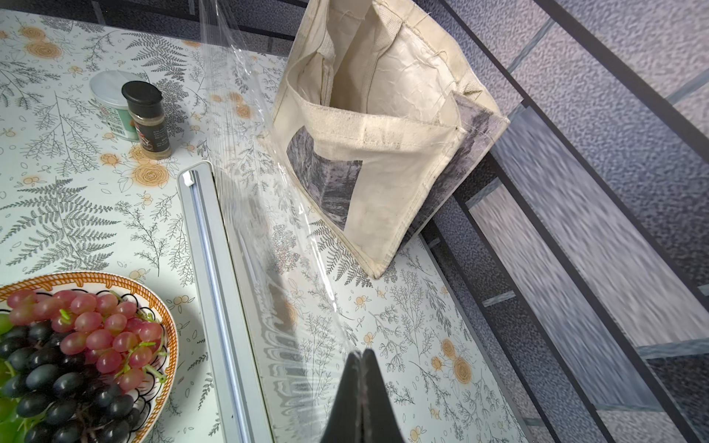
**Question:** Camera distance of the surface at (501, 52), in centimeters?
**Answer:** 40.3

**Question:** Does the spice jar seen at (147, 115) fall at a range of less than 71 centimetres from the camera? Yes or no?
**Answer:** yes

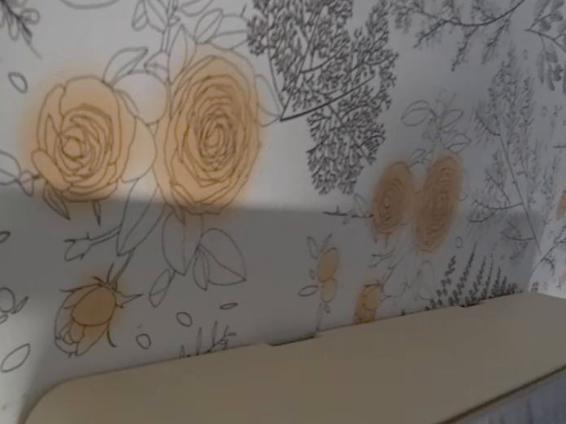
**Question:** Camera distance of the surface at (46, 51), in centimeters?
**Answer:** 11.1

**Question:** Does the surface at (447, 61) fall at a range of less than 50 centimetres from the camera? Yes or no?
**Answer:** yes

